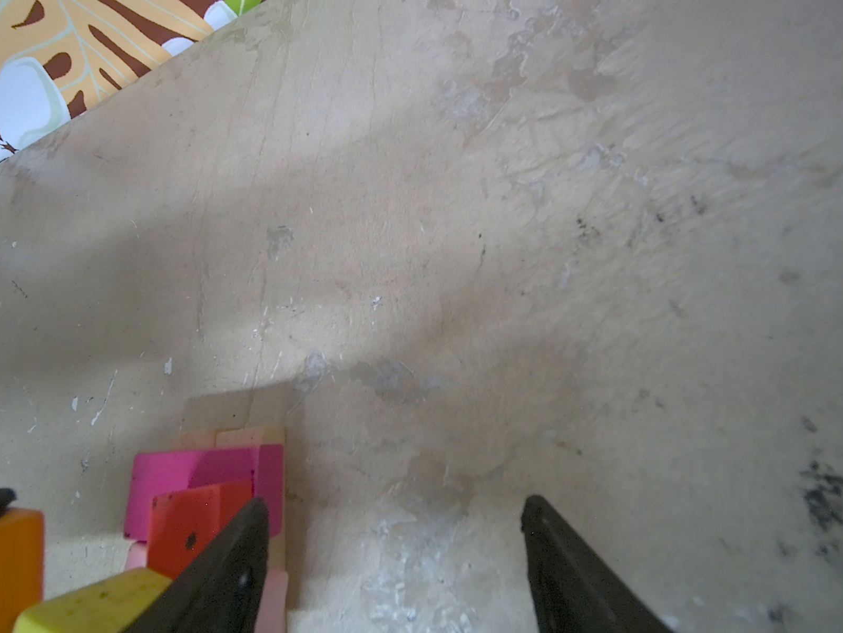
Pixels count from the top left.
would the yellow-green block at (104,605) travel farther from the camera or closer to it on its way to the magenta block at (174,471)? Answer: Farther
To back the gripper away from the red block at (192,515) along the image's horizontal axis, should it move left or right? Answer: Right
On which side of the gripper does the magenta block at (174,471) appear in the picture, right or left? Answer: Left
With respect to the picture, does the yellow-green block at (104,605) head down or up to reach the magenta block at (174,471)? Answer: Up
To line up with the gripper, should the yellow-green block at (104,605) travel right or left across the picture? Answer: Right
